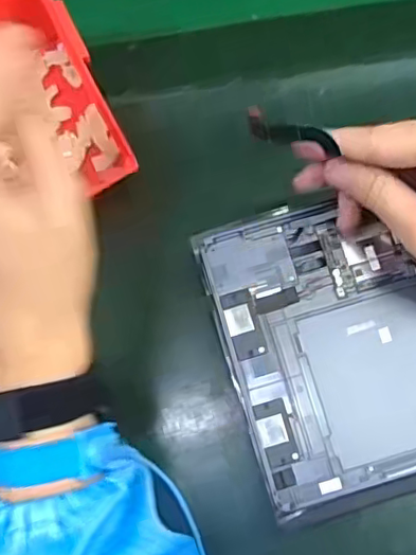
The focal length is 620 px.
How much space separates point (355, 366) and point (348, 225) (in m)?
0.08

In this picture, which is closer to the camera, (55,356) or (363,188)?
(55,356)

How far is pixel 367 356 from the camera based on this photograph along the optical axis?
0.35 meters

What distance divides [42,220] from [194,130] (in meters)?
0.17

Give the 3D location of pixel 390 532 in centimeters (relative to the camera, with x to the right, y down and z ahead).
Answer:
(10.7, 15.0, 33.8)

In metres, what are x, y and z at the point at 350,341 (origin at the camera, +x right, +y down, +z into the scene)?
(0.085, 0.038, 0.355)

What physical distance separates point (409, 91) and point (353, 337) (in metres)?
0.18

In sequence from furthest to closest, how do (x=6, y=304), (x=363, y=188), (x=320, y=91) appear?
1. (x=320, y=91)
2. (x=363, y=188)
3. (x=6, y=304)

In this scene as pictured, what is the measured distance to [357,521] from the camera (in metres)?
0.34

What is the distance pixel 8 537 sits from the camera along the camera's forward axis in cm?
29.0

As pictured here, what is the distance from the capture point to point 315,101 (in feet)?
1.41

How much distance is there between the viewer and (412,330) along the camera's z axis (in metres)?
0.35

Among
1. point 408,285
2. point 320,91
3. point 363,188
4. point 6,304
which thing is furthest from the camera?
point 320,91

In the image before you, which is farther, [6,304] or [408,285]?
[408,285]

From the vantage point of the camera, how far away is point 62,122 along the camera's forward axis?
0.44m

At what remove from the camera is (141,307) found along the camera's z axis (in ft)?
1.35

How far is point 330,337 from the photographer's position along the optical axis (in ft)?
1.17

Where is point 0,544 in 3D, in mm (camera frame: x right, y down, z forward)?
(-98, 127, 291)

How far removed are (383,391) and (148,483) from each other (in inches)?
5.64

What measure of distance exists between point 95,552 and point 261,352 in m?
0.14

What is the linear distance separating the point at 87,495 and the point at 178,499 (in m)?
0.06

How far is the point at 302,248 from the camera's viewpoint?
37.3 centimetres

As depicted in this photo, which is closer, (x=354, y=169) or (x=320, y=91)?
(x=354, y=169)
